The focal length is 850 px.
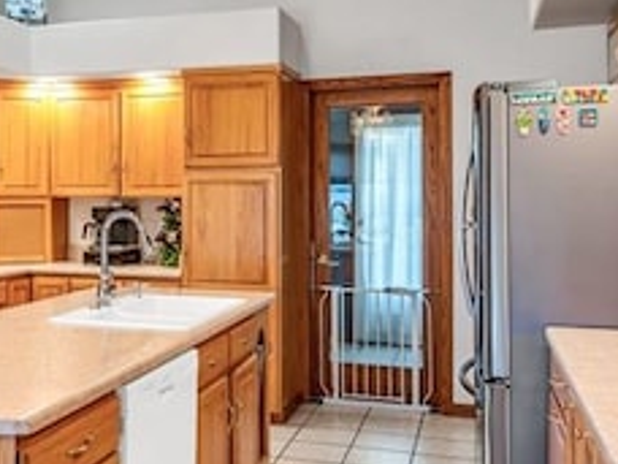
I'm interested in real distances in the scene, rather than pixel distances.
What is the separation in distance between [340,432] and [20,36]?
10.5 ft

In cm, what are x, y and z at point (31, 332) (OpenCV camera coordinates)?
(-94, 34, 279)

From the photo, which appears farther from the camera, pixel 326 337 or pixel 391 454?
pixel 326 337

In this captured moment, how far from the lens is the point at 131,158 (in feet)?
18.2

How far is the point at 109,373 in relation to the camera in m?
2.22

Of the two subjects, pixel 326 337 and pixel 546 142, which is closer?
pixel 546 142

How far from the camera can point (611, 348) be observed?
2.89 meters

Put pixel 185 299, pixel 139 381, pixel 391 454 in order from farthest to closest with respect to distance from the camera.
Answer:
pixel 391 454, pixel 185 299, pixel 139 381

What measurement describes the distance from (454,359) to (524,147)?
2.67 metres

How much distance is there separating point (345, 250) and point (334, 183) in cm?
46

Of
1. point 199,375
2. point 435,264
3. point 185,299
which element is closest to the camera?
point 199,375

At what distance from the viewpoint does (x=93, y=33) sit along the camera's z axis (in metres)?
5.32

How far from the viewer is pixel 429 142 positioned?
225 inches

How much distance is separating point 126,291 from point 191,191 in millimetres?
1639

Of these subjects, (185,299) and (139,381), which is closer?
(139,381)

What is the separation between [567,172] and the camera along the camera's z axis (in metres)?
3.24

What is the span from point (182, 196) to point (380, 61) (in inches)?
61.0

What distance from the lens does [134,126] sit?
554cm

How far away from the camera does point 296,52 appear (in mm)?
5572

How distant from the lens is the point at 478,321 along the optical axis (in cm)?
345

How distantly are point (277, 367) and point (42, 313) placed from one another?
2.28 meters

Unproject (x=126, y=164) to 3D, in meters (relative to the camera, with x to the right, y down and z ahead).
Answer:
(-1.23, -0.45, 5.56)

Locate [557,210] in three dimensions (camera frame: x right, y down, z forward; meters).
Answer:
(0.84, -0.08, 3.24)
